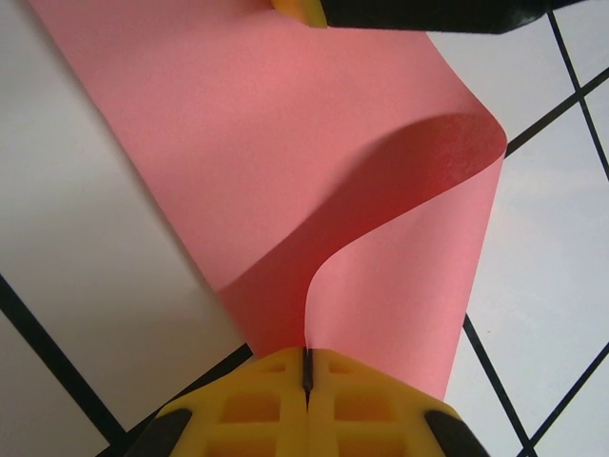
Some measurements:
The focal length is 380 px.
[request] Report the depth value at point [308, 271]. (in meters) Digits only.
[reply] 0.101
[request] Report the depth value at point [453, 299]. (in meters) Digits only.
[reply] 0.113
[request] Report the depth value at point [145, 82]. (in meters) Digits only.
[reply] 0.089
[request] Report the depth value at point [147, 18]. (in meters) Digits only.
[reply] 0.089
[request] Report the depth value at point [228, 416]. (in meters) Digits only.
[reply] 0.070
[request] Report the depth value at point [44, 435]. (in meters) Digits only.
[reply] 0.081
